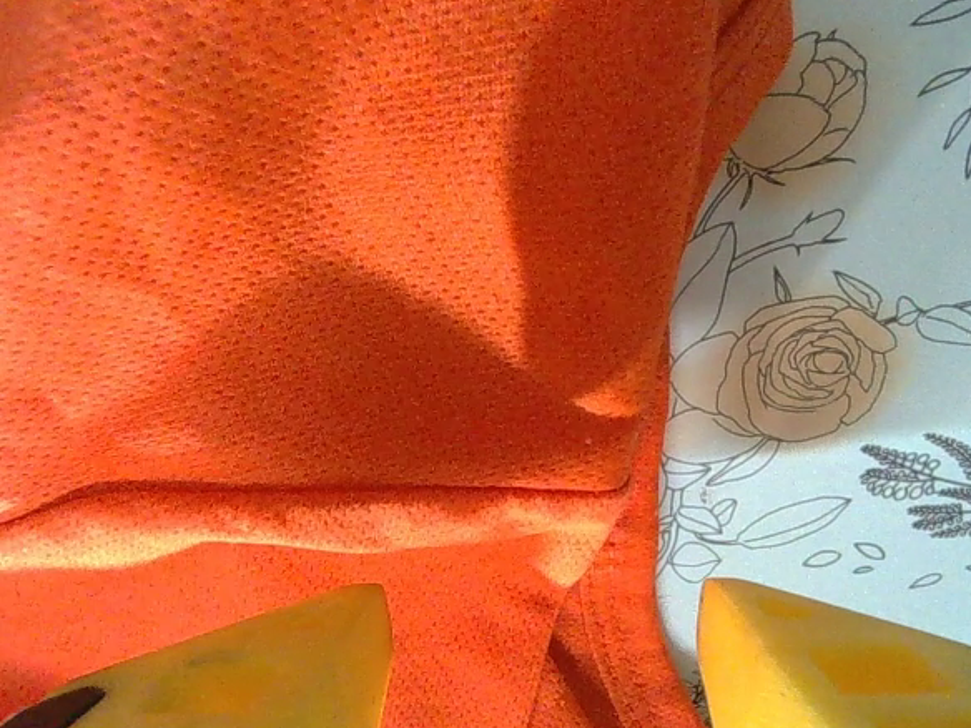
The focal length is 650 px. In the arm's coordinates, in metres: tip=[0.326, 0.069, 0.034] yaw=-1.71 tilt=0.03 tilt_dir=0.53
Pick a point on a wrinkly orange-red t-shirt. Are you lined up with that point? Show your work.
Wrinkly orange-red t-shirt: pixel (345, 226)
Where the gripper would land: (545, 548)
Gap right in the image ≈ -0.024 m
Gap up in the image ≈ 0.054 m
Image right, in the arm's axes = (cos(yaw), sin(yaw)) = (cos(-1.71), sin(-1.71)) = (-0.139, -0.990)
Image up, in the arm's axes = (-sin(yaw), cos(yaw)) = (0.990, -0.139)
Move = gap right × image right + gap up × image up = -0.024 × (-0.139, -0.990) + 0.054 × (0.990, -0.139) = (0.057, 0.016) m
Target = tip + move = (0.326, 0.069) + (0.057, 0.016) = (0.383, 0.085) m
Length of the move = √(0.057² + 0.016²) = 0.059 m
Lined up (within 0.02 m)? 0.059 ≥ 0.02, so no
